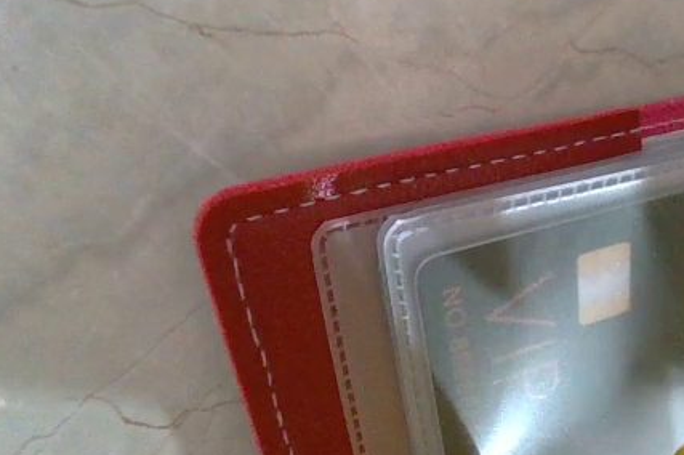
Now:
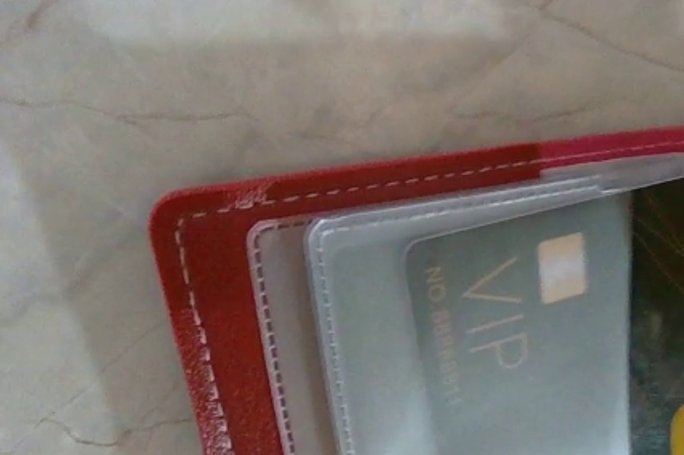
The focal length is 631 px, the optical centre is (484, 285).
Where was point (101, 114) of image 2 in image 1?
[171, 23]
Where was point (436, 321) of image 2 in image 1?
moved
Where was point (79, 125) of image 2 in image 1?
[144, 36]
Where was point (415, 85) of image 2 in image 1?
[536, 9]
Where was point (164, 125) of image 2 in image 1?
[245, 41]
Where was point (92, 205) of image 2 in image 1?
[155, 138]
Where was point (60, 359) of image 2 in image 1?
[110, 325]
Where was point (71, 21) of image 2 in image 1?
out of view
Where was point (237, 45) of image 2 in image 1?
out of view
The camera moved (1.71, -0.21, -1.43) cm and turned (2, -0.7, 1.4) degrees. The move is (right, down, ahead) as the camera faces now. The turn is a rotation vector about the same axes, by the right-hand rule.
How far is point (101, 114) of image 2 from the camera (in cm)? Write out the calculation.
Match in image 1: (171, 23)
Lens distortion: small
Without the rotation = (171, 23) rotated by (-2, 0.7, -1.4) degrees = (179, 57)
Parallax in x = 179 - 101 = 78 px
Pixels from centre = 179 - 484 = -305 px
Depth = (focal length * move right - pixels from centre * move ahead) / parallax = (631 * 1.71 - (-305) * (-1.43)) / 78 = (1079.01 - 436.15) / 78 = 642.86 / 78 = 8.2 cm
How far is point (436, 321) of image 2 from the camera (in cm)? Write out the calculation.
Match in image 1: it moved, so can't triangulate
Depth: about 10.5 cm
